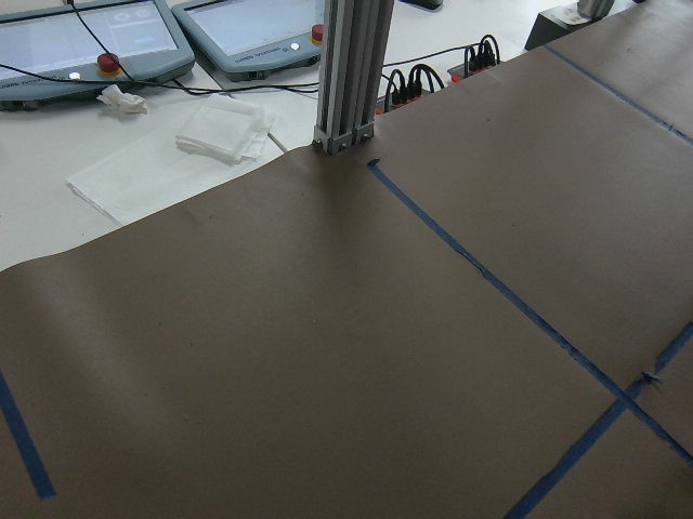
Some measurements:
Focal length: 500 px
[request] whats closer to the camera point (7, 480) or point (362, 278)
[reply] Point (7, 480).
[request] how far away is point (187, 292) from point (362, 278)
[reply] About 0.158m.
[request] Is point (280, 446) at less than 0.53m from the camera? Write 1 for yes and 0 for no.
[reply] 1
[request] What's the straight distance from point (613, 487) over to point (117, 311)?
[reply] About 0.422m.
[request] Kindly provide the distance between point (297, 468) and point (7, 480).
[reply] About 0.199m.
